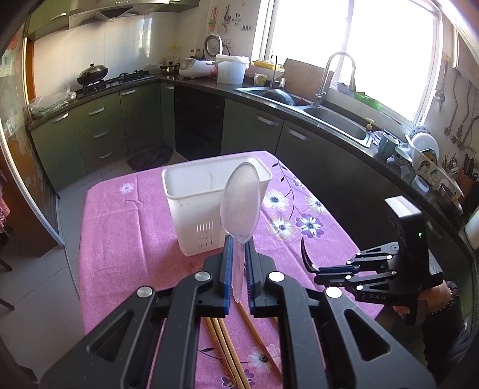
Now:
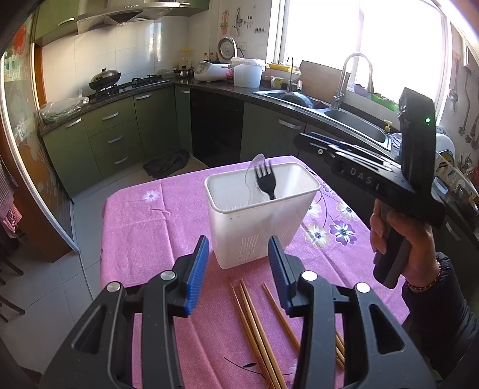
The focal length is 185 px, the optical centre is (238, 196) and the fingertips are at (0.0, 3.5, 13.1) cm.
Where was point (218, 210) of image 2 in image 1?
[169, 197]
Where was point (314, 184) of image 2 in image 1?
[266, 174]
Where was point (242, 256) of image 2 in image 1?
[201, 243]
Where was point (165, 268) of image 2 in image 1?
[134, 254]
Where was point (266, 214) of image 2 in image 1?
[218, 202]
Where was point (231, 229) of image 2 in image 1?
[183, 215]
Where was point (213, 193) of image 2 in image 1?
[169, 182]
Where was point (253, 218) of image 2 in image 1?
[204, 205]
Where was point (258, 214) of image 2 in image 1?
[209, 202]
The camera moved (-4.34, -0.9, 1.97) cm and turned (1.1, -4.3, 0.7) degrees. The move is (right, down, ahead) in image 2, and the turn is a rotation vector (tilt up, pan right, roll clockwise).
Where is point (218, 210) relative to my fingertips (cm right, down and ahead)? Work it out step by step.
Match in image 1: (169, 197)
Lens distortion: too large to triangulate
Estimated depth ~ 18.7 cm
Right of the camera = (x - centre x) * depth / focal length = (218 - 238) * 18.7 / 185 = -2.0 cm
Down from the camera = (y - centre y) * depth / focal length = (210 - 196) * 18.7 / 185 = 1.4 cm
From the fingertips = (right, down, depth) - fingertips = (-2.0, 1.4, 18.7) - (0.0, 3.5, 13.1) = (-2.0, -2.1, 5.6) cm
Between the fingers? no
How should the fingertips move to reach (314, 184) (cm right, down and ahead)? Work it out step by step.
Match in image 1: (266, 174)
Lens distortion: too large to triangulate
Estimated depth ~ 23.9 cm
Right of the camera ~ 10.5 cm
Down from the camera ~ -1.7 cm
From the fingertips = (right, down, depth) - fingertips = (10.5, -1.7, 23.9) - (0.0, 3.5, 13.1) = (10.5, -5.2, 10.8) cm
Between the fingers? no
